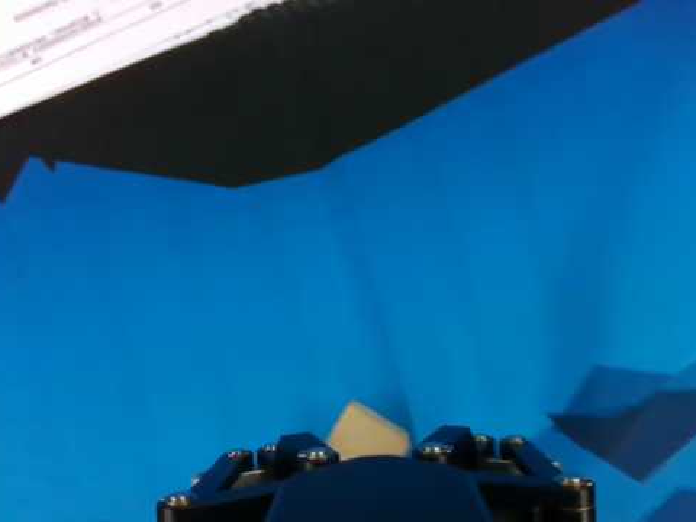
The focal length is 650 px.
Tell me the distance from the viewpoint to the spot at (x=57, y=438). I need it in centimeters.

30.9 centimeters

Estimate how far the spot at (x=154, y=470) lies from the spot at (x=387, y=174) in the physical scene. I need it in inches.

6.8 inches

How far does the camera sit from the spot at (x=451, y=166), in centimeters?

30.8 centimeters

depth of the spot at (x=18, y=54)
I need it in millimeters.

333 millimeters

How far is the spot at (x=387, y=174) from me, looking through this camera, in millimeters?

310 millimeters

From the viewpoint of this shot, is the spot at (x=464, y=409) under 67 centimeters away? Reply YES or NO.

YES

